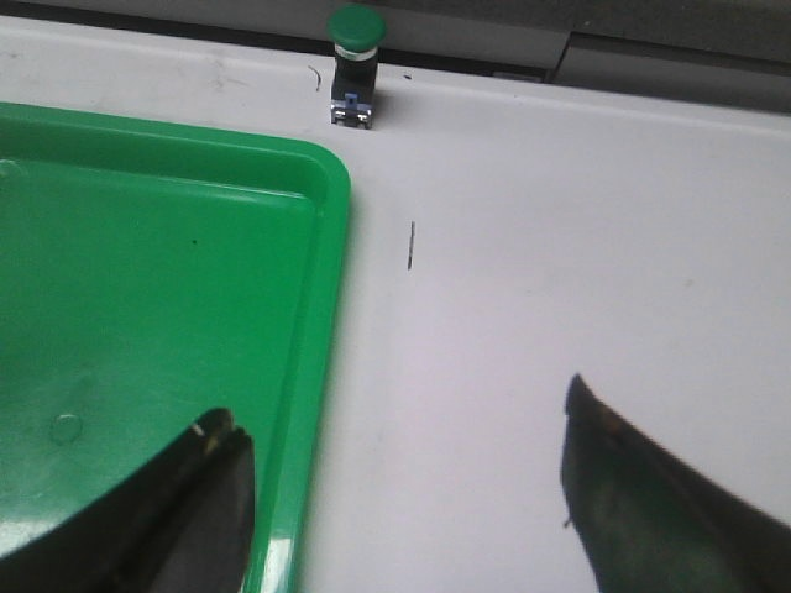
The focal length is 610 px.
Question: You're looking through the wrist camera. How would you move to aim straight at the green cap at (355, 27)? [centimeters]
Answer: Left by 2.9 cm, then up by 8.6 cm

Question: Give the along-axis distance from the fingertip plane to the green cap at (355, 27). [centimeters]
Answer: 32.2 cm

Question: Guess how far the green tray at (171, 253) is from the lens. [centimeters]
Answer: 37.9 cm

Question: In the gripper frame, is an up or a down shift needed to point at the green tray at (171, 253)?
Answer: Down

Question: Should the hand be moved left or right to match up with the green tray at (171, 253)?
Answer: Left

